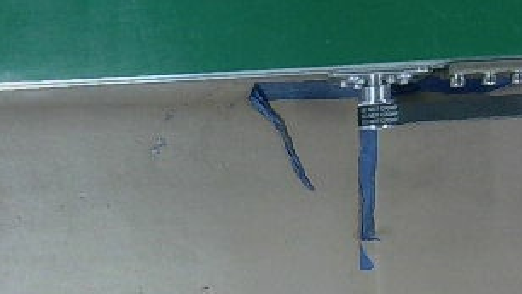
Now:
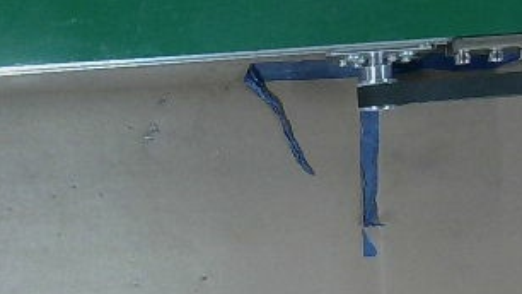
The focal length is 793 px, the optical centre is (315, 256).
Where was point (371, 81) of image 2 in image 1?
[370, 101]
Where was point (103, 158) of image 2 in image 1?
[111, 170]
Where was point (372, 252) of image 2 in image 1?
[369, 265]
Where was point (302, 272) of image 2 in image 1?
[301, 284]
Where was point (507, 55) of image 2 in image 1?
[500, 79]
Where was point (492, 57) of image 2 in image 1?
[485, 81]
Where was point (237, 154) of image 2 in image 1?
[241, 169]
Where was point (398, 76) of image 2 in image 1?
[396, 97]
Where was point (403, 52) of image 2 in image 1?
[401, 74]
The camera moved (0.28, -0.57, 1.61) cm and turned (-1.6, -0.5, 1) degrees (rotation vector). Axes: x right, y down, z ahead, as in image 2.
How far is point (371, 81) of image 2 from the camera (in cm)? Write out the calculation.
Same point in image 1: (370, 101)
Lens distortion: small
With the camera's turn undone = (370, 101) rotated by (1.6, 0.5, -1) degrees = (374, 77)
Parallax in y = 77 - 81 = -4 px, too small to triangulate
Estimated depth ≈ 37.7 cm
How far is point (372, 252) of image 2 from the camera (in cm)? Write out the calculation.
Same point in image 1: (369, 265)
Lens distortion: small
With the camera's turn undone = (369, 265) rotated by (1.6, 0.5, -1) degrees = (376, 242)
Parallax in y = 242 - 252 = -10 px
Pixels from centre = 242 - 256 = -14 px
Depth = (focal length × move down - pixels from centre × move ahead) / parallax = (793 × (-0.57) - (-14) × 1.61) / (-10) = (-452.01 - (-22.54)) / (-10) = -429.47 / (-10) = 42.9 cm
